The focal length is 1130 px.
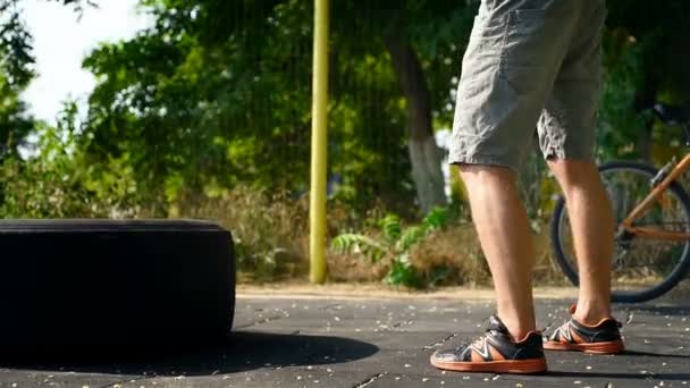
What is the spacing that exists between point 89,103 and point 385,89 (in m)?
2.40

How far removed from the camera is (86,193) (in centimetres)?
841

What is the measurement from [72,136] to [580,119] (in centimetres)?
608

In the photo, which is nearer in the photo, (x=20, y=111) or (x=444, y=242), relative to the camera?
(x=444, y=242)

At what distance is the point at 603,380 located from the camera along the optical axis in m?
3.03

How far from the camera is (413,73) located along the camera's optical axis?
9.37 m

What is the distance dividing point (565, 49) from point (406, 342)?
1.19 meters

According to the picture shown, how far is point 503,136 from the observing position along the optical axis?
3170mm

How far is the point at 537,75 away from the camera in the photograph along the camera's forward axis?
3189 millimetres

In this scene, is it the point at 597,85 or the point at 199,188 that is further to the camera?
the point at 199,188

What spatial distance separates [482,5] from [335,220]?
4.92 meters

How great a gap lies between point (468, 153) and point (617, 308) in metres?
2.36

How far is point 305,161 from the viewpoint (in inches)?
335

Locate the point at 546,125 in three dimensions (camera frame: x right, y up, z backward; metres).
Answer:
(0.66, 0.22, -3.68)

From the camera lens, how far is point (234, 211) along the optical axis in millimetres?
8039

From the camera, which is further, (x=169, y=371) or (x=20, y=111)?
(x=20, y=111)

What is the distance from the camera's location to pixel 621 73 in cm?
734

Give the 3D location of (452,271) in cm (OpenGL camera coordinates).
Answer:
(68, -49, -715)

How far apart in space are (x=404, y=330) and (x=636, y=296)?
5.44ft

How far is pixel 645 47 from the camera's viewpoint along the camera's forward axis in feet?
23.3

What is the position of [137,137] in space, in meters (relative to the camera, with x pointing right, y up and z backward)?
(-1.65, 0.45, -9.02)

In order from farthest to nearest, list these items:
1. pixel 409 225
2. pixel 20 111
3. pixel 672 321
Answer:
pixel 20 111
pixel 409 225
pixel 672 321

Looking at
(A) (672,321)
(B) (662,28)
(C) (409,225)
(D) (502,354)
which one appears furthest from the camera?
(C) (409,225)
